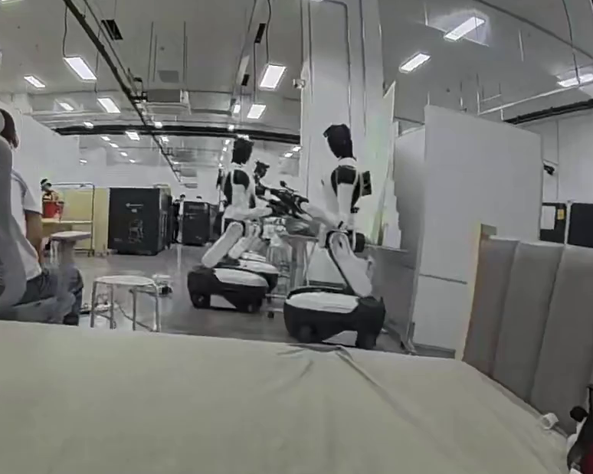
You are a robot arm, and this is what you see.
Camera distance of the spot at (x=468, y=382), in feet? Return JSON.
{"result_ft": 3.2}

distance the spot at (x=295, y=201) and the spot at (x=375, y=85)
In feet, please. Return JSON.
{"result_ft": 12.7}

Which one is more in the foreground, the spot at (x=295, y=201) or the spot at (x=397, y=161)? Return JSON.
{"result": "spot at (x=295, y=201)"}

